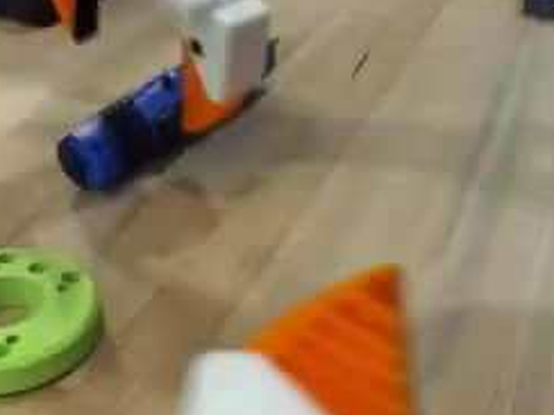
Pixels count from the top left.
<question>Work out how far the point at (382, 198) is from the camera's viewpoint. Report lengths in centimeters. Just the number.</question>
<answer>52.1</answer>
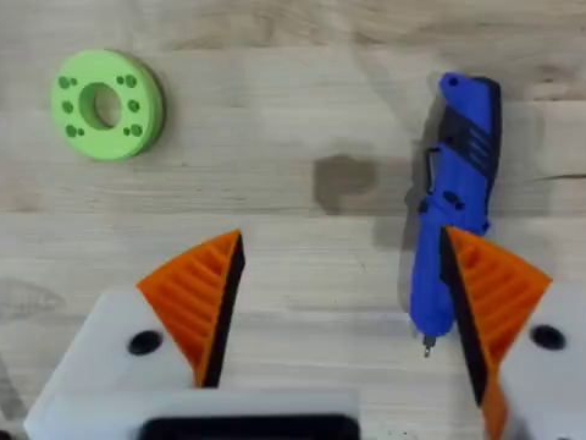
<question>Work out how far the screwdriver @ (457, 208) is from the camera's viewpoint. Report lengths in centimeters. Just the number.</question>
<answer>32.2</answer>
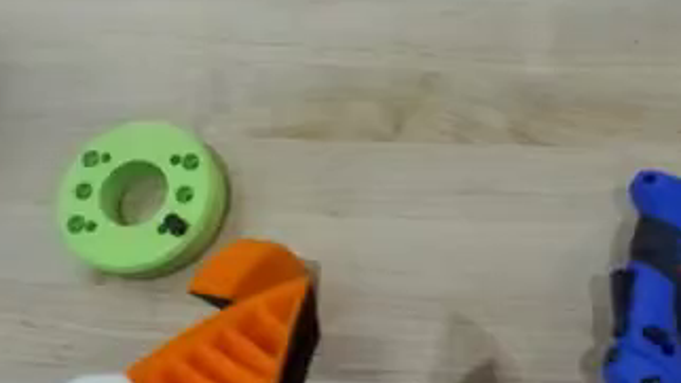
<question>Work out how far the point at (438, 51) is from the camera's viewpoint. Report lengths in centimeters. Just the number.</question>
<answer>46.5</answer>
